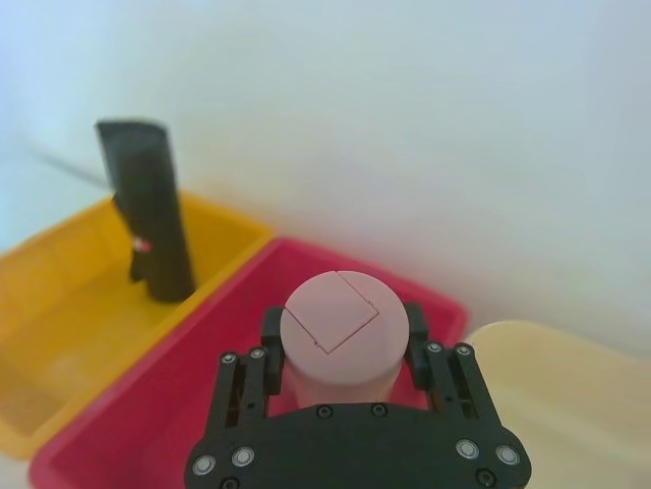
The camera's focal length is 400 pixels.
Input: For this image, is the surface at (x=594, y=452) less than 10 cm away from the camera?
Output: Nope.
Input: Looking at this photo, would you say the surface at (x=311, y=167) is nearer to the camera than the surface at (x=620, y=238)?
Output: Nope.
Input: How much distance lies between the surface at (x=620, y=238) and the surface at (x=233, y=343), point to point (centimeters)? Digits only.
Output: 29.6
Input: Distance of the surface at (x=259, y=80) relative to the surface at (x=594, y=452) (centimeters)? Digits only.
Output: 39.1
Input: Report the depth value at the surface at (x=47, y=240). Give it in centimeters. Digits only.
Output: 35.4
